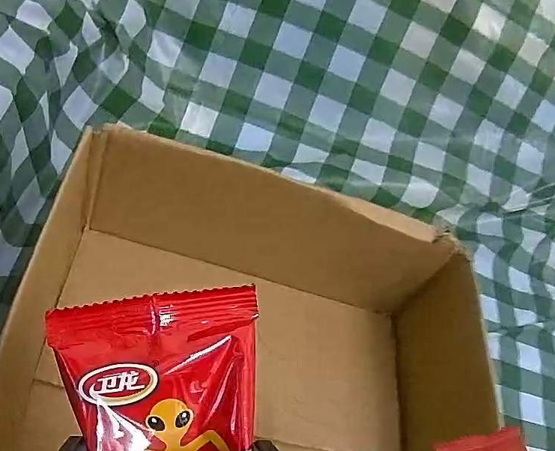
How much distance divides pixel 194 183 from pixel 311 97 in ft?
0.82

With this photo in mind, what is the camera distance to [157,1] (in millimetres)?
517

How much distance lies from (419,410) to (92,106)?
0.38 meters

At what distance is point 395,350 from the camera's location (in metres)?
0.43

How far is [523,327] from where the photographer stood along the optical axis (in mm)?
544

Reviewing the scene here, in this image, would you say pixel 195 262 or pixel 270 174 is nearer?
pixel 270 174

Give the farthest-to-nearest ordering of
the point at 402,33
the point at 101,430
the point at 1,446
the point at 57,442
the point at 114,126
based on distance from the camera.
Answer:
the point at 402,33
the point at 114,126
the point at 57,442
the point at 1,446
the point at 101,430

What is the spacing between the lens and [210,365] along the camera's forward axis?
0.15m

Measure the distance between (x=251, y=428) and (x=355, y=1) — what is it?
49.2 cm

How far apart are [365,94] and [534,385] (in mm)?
343

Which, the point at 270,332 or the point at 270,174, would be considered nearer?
the point at 270,174

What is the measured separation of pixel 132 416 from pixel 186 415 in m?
0.01

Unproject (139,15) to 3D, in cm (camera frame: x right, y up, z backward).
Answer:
(-12.5, 20.9, -50.8)

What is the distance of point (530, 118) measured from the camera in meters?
0.59

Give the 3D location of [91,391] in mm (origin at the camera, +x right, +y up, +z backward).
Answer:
(-49, -44, -138)

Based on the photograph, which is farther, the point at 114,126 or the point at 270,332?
the point at 270,332

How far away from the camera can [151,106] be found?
53.2cm

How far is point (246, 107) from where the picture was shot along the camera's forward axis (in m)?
0.57

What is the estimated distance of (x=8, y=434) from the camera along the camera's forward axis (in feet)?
0.83

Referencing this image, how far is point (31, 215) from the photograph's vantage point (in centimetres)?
42.5

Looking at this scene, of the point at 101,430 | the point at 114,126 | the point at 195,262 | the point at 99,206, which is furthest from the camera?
the point at 195,262

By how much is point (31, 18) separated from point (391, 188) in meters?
0.36

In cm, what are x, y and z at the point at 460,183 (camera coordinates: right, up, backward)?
(19.9, 4.9, -58.3)
